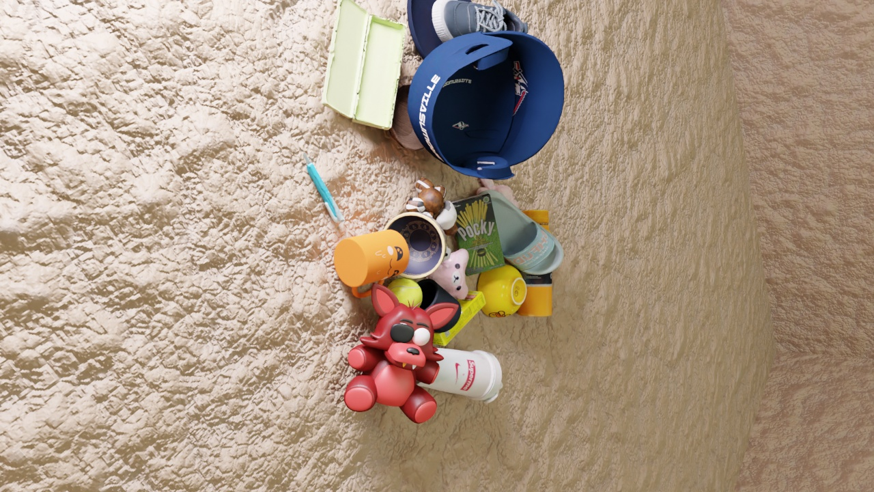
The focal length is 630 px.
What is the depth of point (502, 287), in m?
1.274
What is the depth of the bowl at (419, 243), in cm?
107.7
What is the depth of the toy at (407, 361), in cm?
100.8
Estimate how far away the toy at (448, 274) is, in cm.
117.5
